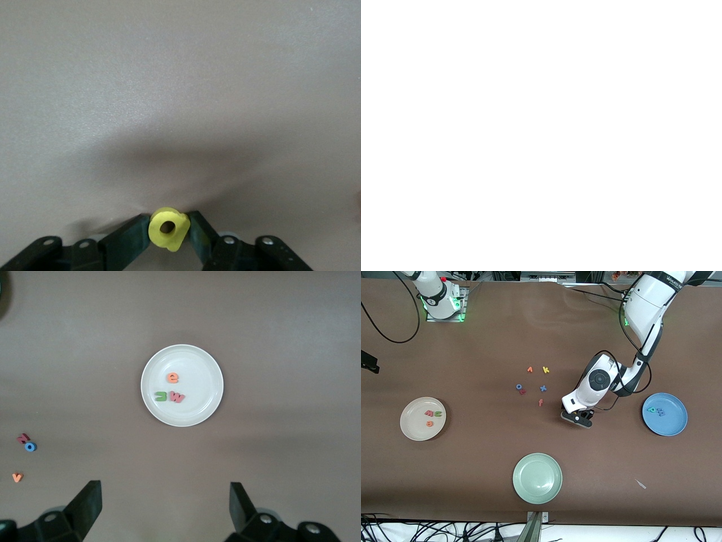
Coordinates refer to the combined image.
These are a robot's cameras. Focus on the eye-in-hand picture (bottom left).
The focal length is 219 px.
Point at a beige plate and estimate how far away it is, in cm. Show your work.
Location: (197, 367)
Edges: (140, 385), (223, 385)
Size in the image = 223 − 140 = 83 px
Real size ≈ 20.0 cm
Distance from the camera = focal length × real size / size in the image = 219 × 20.0 / 83 = 52.8 cm
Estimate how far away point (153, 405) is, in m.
0.547
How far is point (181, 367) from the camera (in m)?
0.536
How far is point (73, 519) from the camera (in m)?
0.113
